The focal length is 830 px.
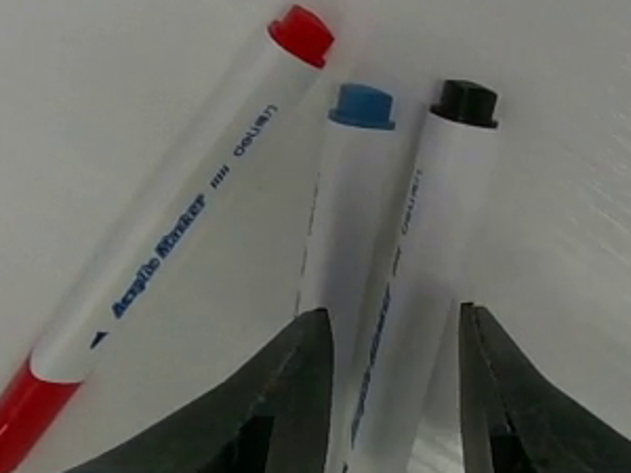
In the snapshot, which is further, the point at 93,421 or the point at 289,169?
the point at 93,421

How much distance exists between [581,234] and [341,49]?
0.191ft

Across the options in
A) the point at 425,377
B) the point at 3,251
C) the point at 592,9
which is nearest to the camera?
the point at 592,9

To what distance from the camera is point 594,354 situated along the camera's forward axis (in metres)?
0.156

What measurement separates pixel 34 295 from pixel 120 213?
0.094ft

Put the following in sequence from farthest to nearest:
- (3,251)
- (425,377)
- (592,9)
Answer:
(3,251) → (425,377) → (592,9)

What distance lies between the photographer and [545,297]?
0.515ft

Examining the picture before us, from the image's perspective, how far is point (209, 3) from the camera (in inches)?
6.60

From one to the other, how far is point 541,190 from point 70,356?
0.105 meters

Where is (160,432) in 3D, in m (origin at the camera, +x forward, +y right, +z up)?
(0.095, -0.017, -0.022)

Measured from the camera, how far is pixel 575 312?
156 millimetres

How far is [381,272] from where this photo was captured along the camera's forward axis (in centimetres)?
16.5

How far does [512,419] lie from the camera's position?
91 millimetres

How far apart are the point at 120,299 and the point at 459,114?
0.081 m

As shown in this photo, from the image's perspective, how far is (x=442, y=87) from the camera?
0.156m

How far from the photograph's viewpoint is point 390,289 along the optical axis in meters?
0.163

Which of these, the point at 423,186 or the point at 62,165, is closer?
the point at 423,186

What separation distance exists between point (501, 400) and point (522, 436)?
11mm

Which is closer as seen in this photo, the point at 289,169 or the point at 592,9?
the point at 592,9

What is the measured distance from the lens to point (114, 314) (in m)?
0.181

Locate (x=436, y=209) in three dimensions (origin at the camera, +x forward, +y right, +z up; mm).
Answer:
(158, 23, 5)

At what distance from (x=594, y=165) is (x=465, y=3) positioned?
0.039m

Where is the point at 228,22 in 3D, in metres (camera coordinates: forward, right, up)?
(0.167, -0.017, 0.042)
